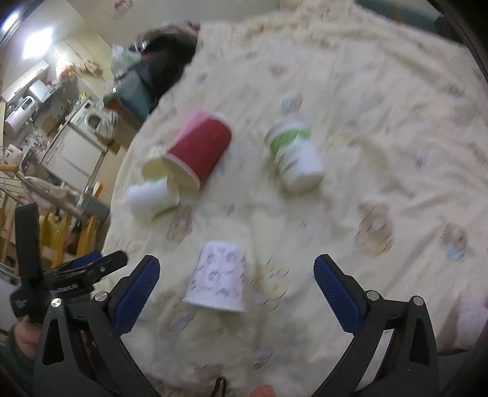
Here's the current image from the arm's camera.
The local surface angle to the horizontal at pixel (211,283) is 21°.
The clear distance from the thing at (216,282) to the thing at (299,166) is 98 millimeters.
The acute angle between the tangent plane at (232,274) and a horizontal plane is 55°.
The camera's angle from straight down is 38°.
